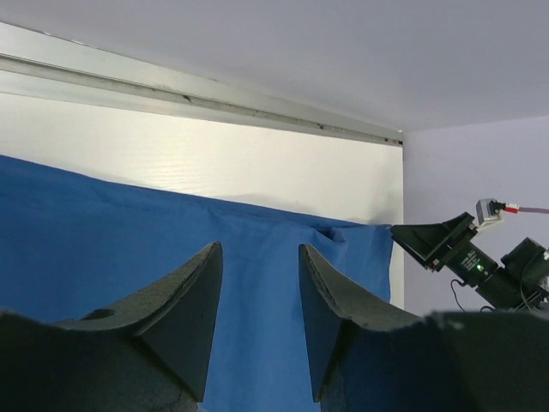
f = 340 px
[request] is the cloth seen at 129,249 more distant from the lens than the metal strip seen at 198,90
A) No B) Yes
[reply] A
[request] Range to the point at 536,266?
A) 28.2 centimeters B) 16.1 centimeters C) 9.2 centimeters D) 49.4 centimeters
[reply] D
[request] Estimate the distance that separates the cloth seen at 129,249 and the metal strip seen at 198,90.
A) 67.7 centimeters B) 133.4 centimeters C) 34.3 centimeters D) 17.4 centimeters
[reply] D
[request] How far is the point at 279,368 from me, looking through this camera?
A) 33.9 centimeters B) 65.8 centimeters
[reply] A
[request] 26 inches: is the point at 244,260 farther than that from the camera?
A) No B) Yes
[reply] A
